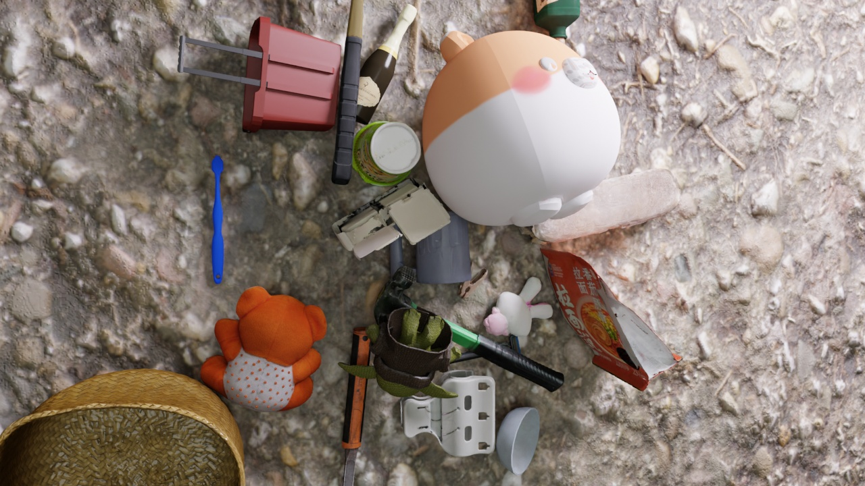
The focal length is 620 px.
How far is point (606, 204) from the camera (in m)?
0.967
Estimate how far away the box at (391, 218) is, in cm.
85.3
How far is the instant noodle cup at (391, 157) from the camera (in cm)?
88.3
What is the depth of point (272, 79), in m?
0.761
